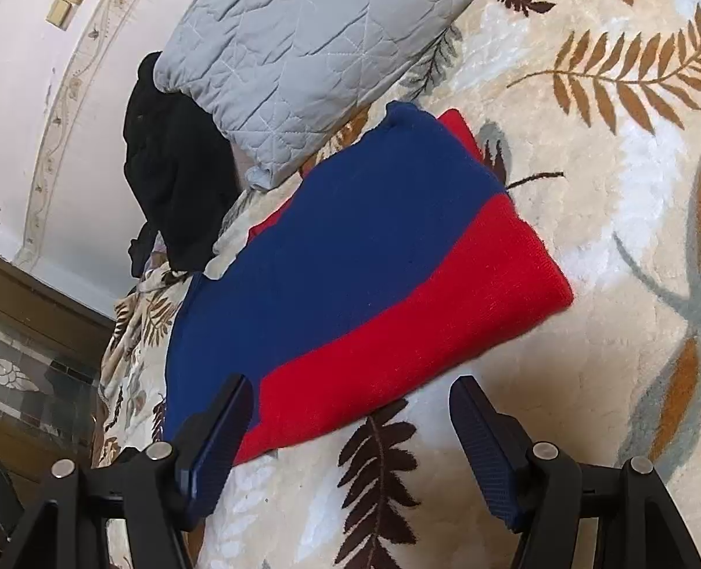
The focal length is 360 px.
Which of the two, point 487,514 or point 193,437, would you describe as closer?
point 193,437

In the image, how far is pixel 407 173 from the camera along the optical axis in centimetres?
22.7

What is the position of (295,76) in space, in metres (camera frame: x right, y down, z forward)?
(-0.062, -0.239, 0.357)

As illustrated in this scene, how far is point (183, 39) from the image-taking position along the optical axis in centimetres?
40.3

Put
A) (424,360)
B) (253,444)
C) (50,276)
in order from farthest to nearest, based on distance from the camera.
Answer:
(50,276)
(253,444)
(424,360)

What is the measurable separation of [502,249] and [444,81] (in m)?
0.23

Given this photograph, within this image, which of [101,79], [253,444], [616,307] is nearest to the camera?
[616,307]

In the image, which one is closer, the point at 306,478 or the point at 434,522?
the point at 434,522

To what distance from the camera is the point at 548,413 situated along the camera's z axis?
12.8 cm

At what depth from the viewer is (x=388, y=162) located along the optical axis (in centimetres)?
25.3

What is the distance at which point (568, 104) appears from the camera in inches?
7.25

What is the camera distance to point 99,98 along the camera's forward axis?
690 mm

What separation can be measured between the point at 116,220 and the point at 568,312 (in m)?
1.25

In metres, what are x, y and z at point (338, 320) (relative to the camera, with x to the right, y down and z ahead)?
(-0.008, 0.023, 0.225)

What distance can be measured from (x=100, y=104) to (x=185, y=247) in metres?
0.57

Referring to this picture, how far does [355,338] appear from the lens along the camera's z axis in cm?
20.8

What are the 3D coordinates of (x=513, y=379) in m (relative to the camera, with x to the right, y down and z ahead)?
(0.076, 0.044, 0.150)

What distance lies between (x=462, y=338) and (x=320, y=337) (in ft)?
0.32

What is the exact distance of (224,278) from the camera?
408 millimetres

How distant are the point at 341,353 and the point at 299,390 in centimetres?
3.7

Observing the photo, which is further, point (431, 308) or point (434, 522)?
point (431, 308)

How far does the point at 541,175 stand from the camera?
0.605 ft

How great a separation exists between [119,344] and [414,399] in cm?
86.0
